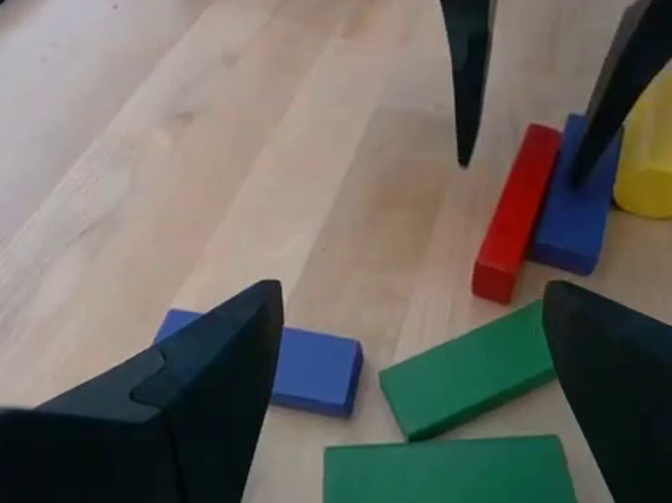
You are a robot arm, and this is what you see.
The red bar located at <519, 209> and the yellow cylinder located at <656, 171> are 0.056 m apart.
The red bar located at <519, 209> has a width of 0.015 m.
